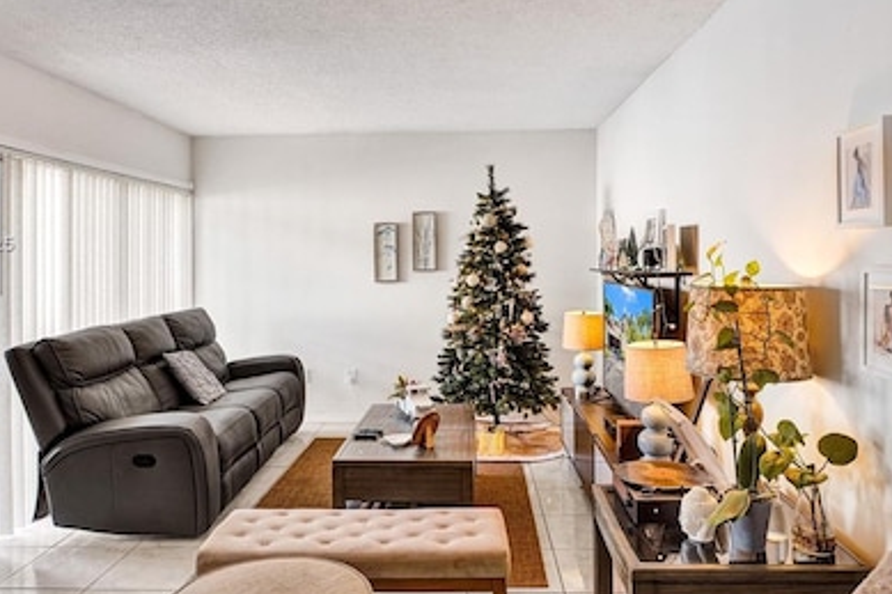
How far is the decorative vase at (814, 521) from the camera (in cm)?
188.7
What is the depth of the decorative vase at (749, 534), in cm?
184.8
